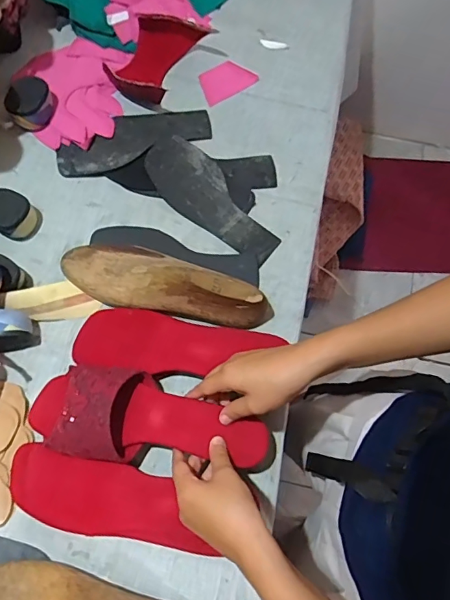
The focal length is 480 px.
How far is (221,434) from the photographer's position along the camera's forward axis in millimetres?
473

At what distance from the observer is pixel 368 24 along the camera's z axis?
4.292ft

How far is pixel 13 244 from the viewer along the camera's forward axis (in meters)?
0.59

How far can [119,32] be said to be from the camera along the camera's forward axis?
68.2 centimetres

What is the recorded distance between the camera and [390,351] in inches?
16.84

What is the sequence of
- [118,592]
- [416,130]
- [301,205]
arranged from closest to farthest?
[118,592] → [301,205] → [416,130]

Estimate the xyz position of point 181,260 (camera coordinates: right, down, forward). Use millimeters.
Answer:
(-52, -47, 569)

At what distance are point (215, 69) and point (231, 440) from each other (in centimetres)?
52.3

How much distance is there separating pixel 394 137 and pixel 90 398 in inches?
58.92

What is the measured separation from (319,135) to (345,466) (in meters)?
0.43

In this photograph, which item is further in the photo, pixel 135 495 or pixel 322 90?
pixel 322 90

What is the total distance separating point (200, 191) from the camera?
0.62 m

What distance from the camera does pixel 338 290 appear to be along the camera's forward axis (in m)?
1.35

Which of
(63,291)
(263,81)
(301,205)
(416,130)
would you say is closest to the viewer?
(63,291)

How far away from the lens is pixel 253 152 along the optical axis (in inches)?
25.65

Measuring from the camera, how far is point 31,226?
1.966 feet

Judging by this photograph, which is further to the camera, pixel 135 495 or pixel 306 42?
pixel 306 42

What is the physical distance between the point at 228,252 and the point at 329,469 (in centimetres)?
28.3

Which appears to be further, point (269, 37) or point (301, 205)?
point (269, 37)

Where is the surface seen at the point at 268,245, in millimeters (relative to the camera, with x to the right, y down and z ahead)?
(54, -68, 602)

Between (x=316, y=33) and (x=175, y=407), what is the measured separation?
0.58m

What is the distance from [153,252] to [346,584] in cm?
41.0

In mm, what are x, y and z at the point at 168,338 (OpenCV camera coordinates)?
(-65, 45, 543)
